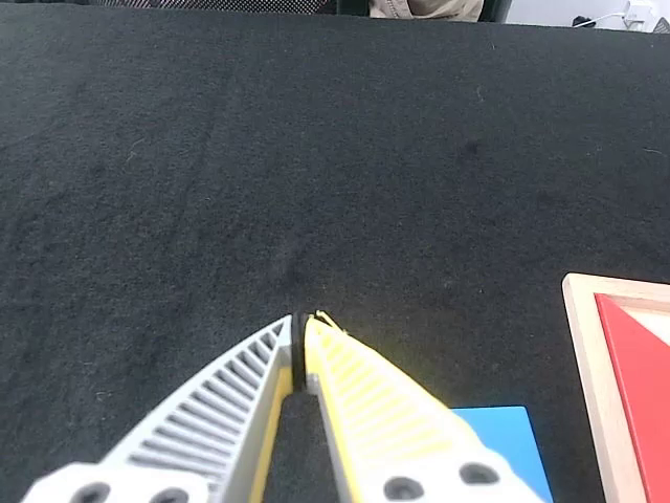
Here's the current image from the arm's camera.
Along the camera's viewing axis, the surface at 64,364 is 19.4 cm out.
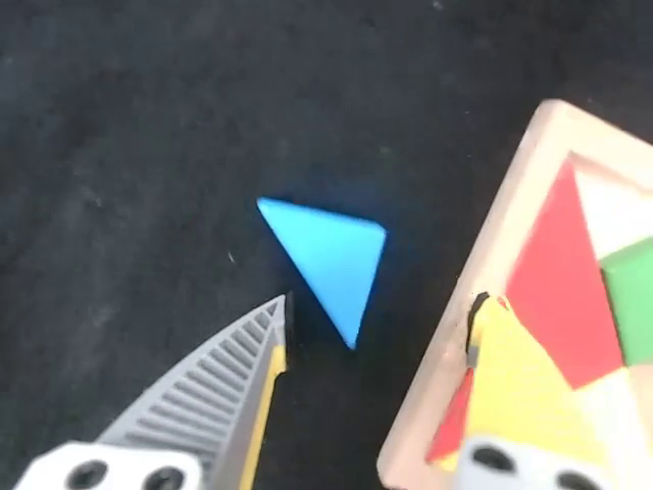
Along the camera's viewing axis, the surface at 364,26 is 12.1 cm out.
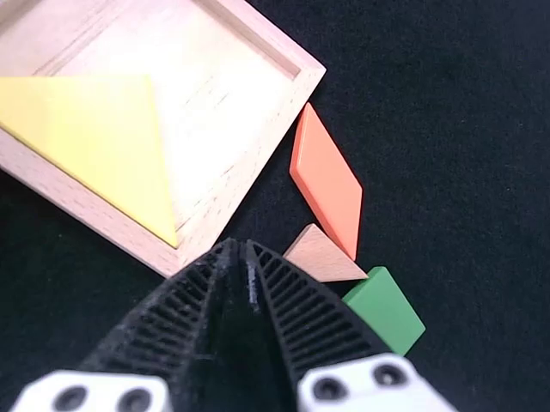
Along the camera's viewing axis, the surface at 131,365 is 8.2 cm out.
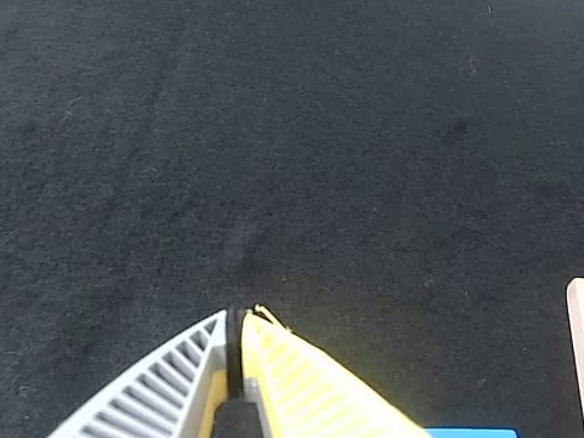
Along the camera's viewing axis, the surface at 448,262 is 23.3 cm out.
